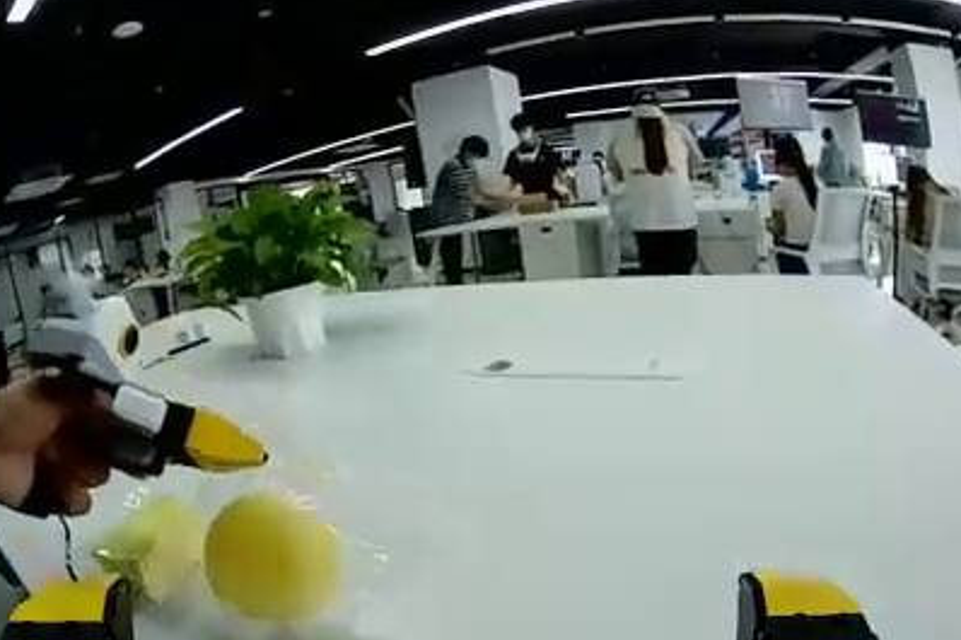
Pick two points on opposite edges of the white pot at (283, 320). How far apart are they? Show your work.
Physical size ≈ 13.6 cm
Edges: (254, 333), (322, 314)
Size in pixels = sqrt((322 - 254)^2 + (333 - 314)^2) = 71 px
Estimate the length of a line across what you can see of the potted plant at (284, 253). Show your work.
Physical size ≈ 26.9 cm
Edges: (244, 302), (336, 193)
Size in pixels = sqrt((336 - 244)^2 + (302 - 193)^2) = 143 px
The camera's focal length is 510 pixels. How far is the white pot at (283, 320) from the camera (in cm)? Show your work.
Depth = focal length * physical size / size in pixels = 510 * 13.6 / 71 = 97.7 cm
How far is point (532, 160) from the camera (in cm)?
401.6
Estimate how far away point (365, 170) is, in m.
5.60
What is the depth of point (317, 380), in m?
0.78
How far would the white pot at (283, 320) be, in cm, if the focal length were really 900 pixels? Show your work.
Depth = focal length * physical size / size in pixels = 900 * 13.6 / 71 = 172.4 cm
